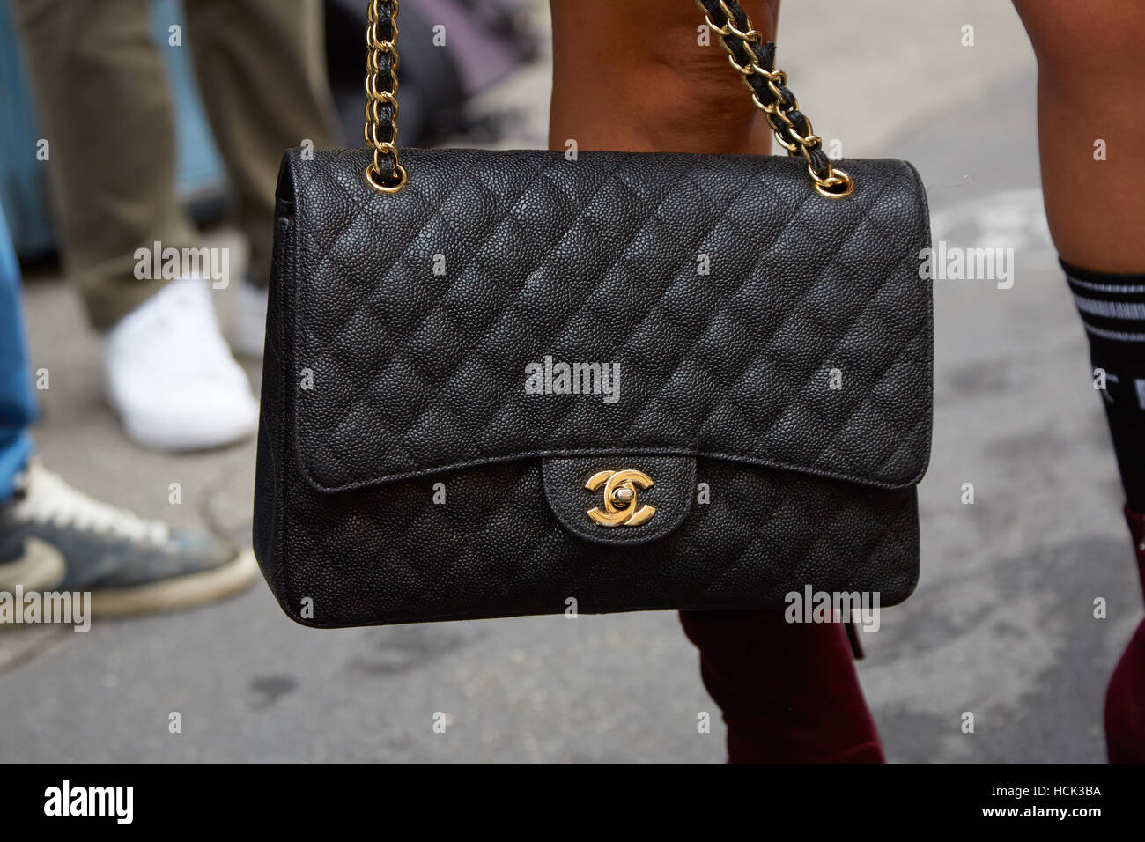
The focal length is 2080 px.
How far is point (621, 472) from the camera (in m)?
1.009
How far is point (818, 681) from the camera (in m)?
1.120
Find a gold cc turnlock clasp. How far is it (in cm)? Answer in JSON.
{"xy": [621, 498], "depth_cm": 100.5}
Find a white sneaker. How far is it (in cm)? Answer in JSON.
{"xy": [176, 372], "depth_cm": 182.8}
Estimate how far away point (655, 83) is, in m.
1.071
